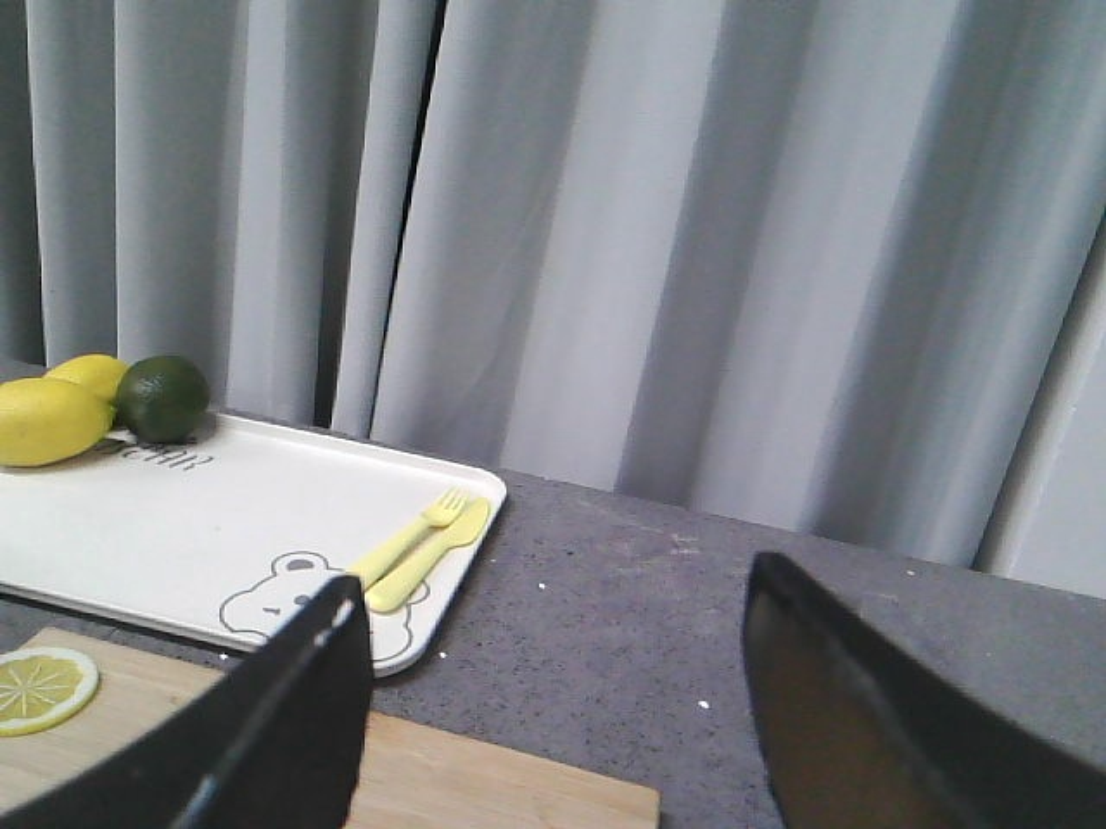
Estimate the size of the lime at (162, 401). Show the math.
True size ≈ 6.7 cm
Opposite edges: (162, 356), (162, 442)
Size in pixels = 442 − 356 = 86 px
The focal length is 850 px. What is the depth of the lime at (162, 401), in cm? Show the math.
Depth = focal length × true size / size in pixels = 850 × 6.7 / 86 = 66.2 cm
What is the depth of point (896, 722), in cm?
7.3
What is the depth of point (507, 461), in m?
0.78
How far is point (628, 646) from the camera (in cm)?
52.8
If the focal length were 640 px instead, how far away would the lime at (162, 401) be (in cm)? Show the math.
Depth = focal length × true size / size in pixels = 640 × 6.7 / 86 = 49.9 cm
